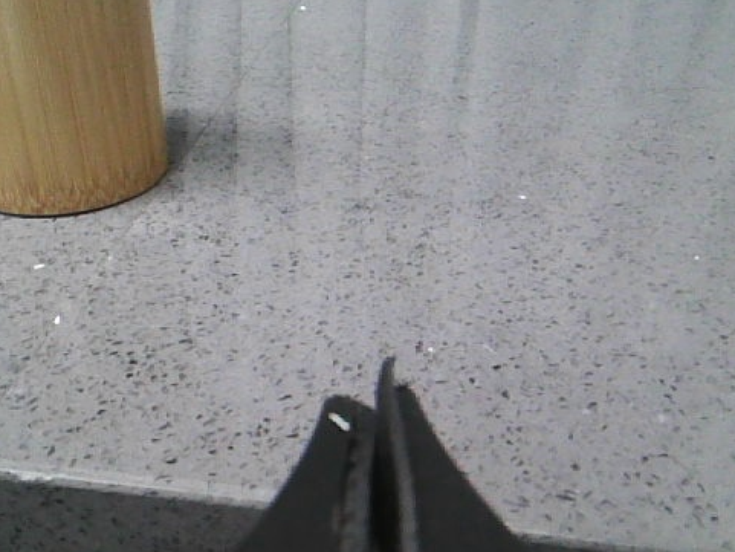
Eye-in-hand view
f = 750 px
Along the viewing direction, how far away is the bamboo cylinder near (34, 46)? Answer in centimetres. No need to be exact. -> 25 centimetres
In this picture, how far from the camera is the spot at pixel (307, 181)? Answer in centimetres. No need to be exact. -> 32 centimetres
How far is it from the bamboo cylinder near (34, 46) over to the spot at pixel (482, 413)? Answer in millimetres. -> 187 millimetres
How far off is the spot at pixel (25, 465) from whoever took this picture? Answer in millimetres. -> 186 millimetres
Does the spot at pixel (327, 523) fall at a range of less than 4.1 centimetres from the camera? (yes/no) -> No
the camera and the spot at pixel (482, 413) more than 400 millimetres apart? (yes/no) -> No
